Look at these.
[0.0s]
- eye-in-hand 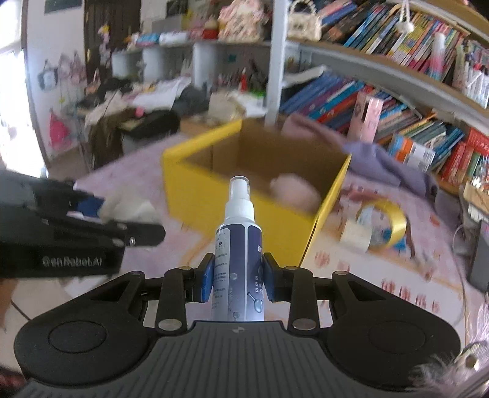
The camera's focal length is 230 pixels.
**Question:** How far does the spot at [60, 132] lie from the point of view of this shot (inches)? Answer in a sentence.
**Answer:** The depth of the spot at [60, 132] is 70.3 inches.

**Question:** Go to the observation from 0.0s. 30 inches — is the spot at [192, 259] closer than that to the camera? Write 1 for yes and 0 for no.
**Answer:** 1

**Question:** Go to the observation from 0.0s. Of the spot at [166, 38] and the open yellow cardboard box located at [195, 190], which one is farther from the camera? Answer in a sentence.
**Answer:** Measured from the camera, the farther of the open yellow cardboard box located at [195, 190] and the spot at [166, 38] is the spot at [166, 38].

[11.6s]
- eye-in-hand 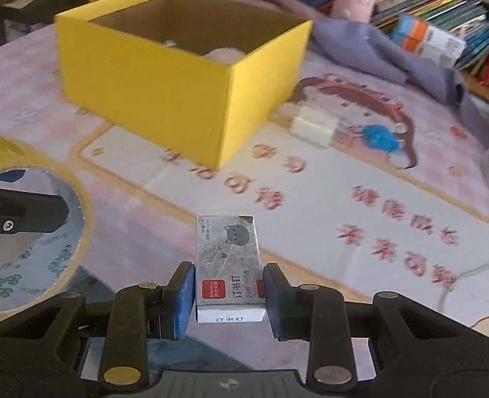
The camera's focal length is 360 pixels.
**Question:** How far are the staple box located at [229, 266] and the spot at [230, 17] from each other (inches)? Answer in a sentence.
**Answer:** Going straight from the staple box located at [229, 266] to the spot at [230, 17] covers 16.4 inches.

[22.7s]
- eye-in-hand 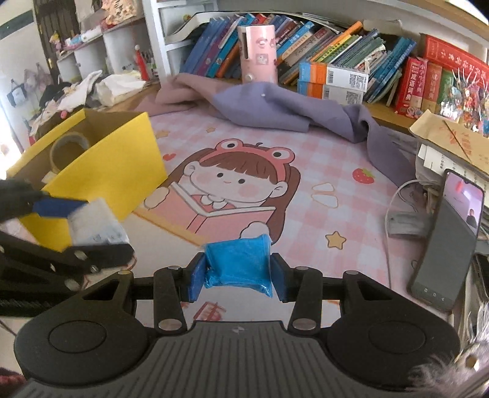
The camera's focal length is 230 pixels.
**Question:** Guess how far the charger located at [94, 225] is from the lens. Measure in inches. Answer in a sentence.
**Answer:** The charger located at [94, 225] has a depth from the camera of 5.6 inches.

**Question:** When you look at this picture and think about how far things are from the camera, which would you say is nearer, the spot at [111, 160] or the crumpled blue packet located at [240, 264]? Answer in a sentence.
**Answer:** In the comparison between the spot at [111, 160] and the crumpled blue packet located at [240, 264], the closer to the camera is the crumpled blue packet located at [240, 264].

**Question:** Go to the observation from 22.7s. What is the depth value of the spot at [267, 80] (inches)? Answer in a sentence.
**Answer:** From where the picture was taken, the spot at [267, 80] is about 17.5 inches away.

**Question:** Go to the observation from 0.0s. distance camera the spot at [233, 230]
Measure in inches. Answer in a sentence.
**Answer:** By my estimate, the spot at [233, 230] is 5.2 inches from the camera.

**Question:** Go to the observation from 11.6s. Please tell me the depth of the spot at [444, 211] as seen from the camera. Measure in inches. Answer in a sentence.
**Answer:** From the lens, the spot at [444, 211] is about 14.8 inches away.

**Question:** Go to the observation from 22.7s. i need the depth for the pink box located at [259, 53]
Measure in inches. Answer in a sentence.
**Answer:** The camera is separated from the pink box located at [259, 53] by 15.7 inches.

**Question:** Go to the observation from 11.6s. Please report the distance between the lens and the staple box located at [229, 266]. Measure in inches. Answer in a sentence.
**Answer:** The range from the camera to the staple box located at [229, 266] is 5.5 inches.

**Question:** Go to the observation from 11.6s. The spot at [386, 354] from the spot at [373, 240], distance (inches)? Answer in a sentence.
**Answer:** The distance of the spot at [386, 354] from the spot at [373, 240] is about 10.8 inches.

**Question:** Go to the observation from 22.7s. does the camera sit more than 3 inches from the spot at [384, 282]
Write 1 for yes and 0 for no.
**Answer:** 1

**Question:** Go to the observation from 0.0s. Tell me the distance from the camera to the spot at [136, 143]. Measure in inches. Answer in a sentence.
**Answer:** The estimated depth of the spot at [136, 143] from the camera is 28.3 inches.

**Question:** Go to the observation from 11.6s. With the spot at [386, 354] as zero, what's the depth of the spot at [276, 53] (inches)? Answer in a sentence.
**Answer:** The range offset of the spot at [276, 53] beyond the spot at [386, 354] is 11.0 inches.

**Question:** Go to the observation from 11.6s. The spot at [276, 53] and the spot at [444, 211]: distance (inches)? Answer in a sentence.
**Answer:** The estimated distance from the spot at [444, 211] to the spot at [276, 53] is 10.4 inches.

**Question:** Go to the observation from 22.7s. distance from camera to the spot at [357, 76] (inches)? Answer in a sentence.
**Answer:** The distance from the camera to the spot at [357, 76] is 13.8 inches.

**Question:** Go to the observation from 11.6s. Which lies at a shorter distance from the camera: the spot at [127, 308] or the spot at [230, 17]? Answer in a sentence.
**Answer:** Measured from the camera, the closer of the spot at [127, 308] and the spot at [230, 17] is the spot at [127, 308].

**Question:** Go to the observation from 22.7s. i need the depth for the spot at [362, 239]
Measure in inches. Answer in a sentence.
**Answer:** The spot at [362, 239] is at a depth of 9.3 inches.

